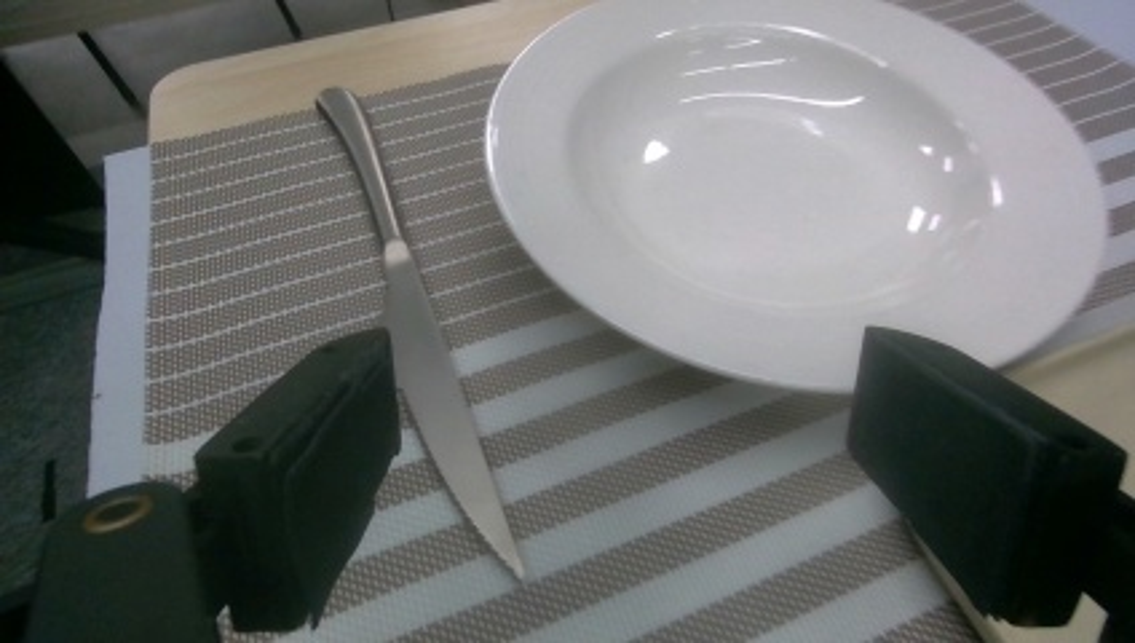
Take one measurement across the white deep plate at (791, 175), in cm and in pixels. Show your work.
True span ≈ 19.9 cm
Edges: (493, 195), (1101, 195)
Span in pixels = 1101 − 493 = 608 px
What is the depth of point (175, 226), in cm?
23.0
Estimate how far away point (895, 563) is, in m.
0.158
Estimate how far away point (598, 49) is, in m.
0.245
